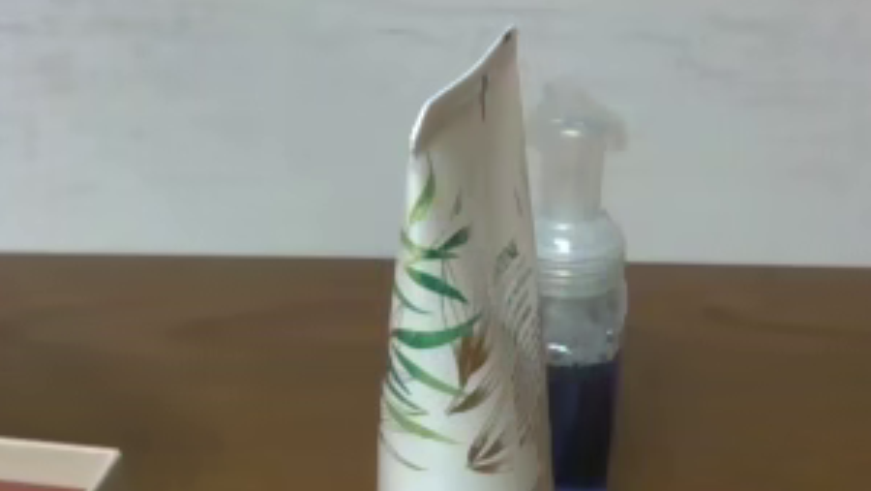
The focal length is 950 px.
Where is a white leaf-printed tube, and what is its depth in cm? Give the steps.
Location: (465, 454)
Edges: (381, 441), (547, 441)
Span in the image = 547 - 381 = 166 px
Actual span: about 3.7 cm
Depth = focal length * actual span / span in the image = 950 * 3.7 / 166 = 21.2 cm
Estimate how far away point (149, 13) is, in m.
0.53
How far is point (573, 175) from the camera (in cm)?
32.7
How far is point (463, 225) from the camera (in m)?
0.17
